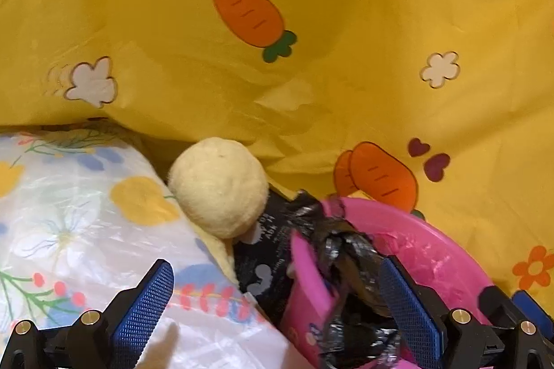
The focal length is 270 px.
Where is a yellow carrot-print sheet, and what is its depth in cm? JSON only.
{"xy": [279, 15], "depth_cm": 36.7}
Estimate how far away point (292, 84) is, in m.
0.467
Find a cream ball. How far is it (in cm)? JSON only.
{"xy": [219, 184], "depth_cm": 33.0}
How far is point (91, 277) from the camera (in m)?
0.173
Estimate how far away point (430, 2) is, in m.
0.312
